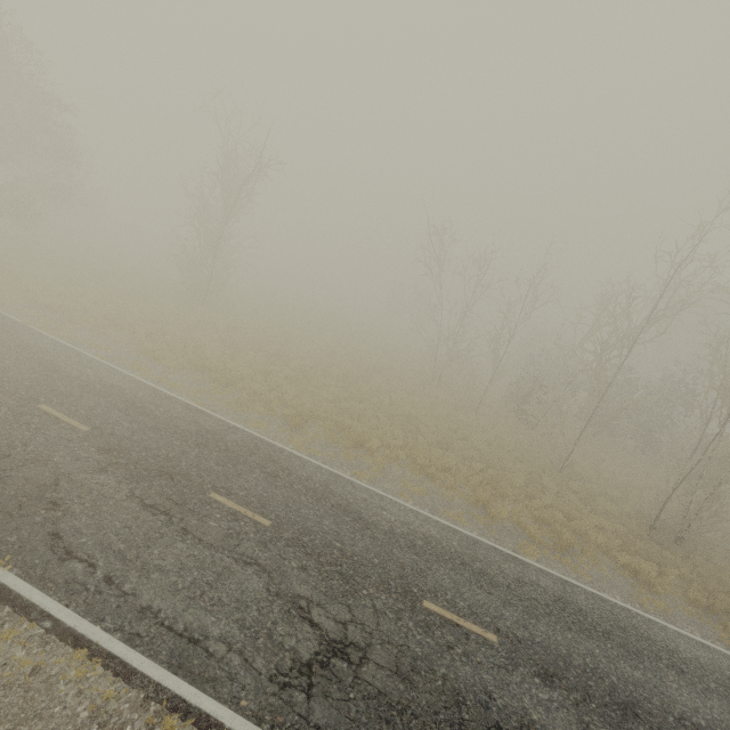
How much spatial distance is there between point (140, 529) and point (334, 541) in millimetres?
4426

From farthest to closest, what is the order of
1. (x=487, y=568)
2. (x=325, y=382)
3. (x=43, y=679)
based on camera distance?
(x=325, y=382), (x=487, y=568), (x=43, y=679)

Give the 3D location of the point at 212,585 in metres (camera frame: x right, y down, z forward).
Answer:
(-3.02, 4.38, 7.24)

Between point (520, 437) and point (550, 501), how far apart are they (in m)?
6.56

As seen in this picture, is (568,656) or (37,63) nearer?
(568,656)

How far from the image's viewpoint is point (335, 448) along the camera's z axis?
1429 centimetres

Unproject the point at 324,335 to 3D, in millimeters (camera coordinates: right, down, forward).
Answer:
(-3347, -2404, 30172)

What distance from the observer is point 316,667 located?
21.3 feet

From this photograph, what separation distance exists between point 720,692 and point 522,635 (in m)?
5.30

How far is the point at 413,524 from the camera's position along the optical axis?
1117cm

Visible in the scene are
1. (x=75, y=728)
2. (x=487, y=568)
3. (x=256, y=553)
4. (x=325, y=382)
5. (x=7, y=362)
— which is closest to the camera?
(x=75, y=728)

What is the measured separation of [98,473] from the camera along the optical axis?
8.86 metres

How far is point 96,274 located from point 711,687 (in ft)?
111

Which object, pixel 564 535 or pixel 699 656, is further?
pixel 564 535

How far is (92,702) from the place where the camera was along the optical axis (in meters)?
5.28

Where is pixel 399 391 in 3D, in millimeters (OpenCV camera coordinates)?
(2176, 1676, 22828)

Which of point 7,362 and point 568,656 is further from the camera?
point 7,362

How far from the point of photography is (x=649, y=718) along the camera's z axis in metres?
7.65

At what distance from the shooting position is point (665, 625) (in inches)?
423

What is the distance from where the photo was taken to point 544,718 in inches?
273

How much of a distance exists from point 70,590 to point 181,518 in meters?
2.30

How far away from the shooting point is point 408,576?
29.8 ft
